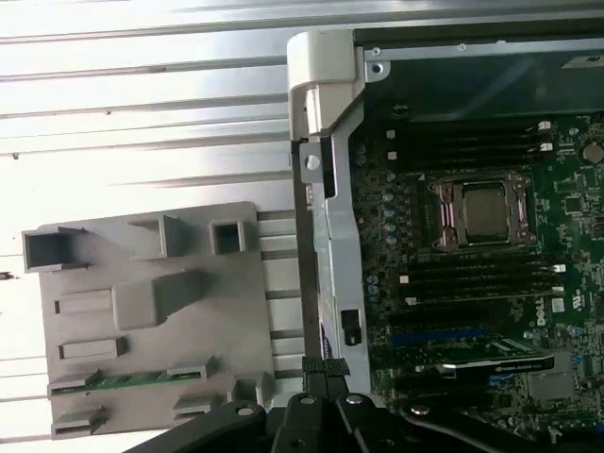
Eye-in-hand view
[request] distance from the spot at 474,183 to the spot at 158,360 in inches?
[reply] 13.7 in
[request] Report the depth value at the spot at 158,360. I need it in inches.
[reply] 14.2 in
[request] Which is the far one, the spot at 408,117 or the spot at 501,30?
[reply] the spot at 408,117
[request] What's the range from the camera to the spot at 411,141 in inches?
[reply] 14.2 in
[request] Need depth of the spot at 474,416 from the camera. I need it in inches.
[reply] 13.8 in
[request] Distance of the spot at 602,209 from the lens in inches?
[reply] 14.3 in
